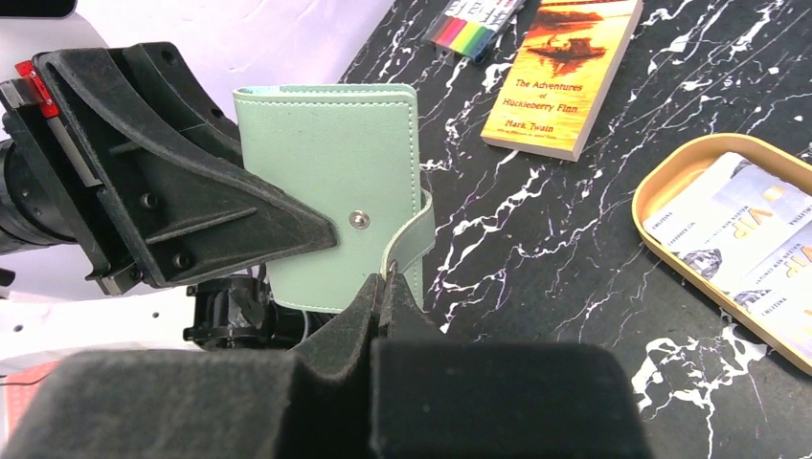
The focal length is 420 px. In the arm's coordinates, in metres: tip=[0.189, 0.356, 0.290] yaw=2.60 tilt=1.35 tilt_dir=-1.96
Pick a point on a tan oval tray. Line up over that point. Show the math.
Tan oval tray: at (697, 153)
Spot straight below the gripper: (573, 361)
Offset right in the image ~ 0.129 m
Offset up in the image ~ 0.143 m
Image right, in the arm's axes = (cos(yaw), sin(yaw)) = (cos(2.60), sin(2.60)) = (-0.857, 0.516)
Image up, in the arm's axes = (-sin(yaw), cos(yaw)) = (-0.516, -0.857)
Move = offset right * image right + offset up * image up = 0.129 * (-0.857, 0.516) + 0.143 * (-0.516, -0.857) = (-0.184, -0.056) m
Target = tip + move = (0.189, 0.356) + (-0.184, -0.056) = (0.005, 0.300) m
Distance to move = sqrt((-0.184)**2 + (-0.056)**2) = 0.192 m
Lined up before moving (within 0.02 m)? 0.192 >= 0.02, so no
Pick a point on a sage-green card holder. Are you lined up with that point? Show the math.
Sage-green card holder: at (328, 134)
Spot straight below the gripper: (573, 361)
Offset right in the image ~ -0.010 m
Offset up in the image ~ 0.055 m
Image right, in the arm's axes = (cos(yaw), sin(yaw)) = (cos(2.60), sin(2.60)) = (-0.857, 0.516)
Image up, in the arm's axes = (-sin(yaw), cos(yaw)) = (-0.516, -0.857)
Move = offset right * image right + offset up * image up = -0.010 * (-0.857, 0.516) + 0.055 * (-0.516, -0.857) = (-0.020, -0.052) m
Target = tip + move = (0.189, 0.356) + (-0.020, -0.052) = (0.169, 0.304) m
Distance to move = sqrt((-0.020)**2 + (-0.052)**2) = 0.056 m
Lined up (within 0.02 m)? 0.056 >= 0.02, so no
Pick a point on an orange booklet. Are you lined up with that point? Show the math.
Orange booklet: at (553, 90)
Spot straight below the gripper: (573, 361)
Offset right in the image ~ 0.034 m (as if seen from straight overhead; perspective puts the point's pixel left of the landing spot)
Offset up in the image ~ 0.261 m
Image right, in the arm's axes = (cos(yaw), sin(yaw)) = (cos(2.60), sin(2.60)) = (-0.857, 0.516)
Image up, in the arm's axes = (-sin(yaw), cos(yaw)) = (-0.516, -0.857)
Move = offset right * image right + offset up * image up = 0.034 * (-0.857, 0.516) + 0.261 * (-0.516, -0.857) = (-0.164, -0.206) m
Target = tip + move = (0.189, 0.356) + (-0.164, -0.206) = (0.025, 0.150) m
Distance to move = sqrt((-0.164)**2 + (-0.206)**2) = 0.263 m
Lined up (within 0.02 m)? 0.263 >= 0.02, so no
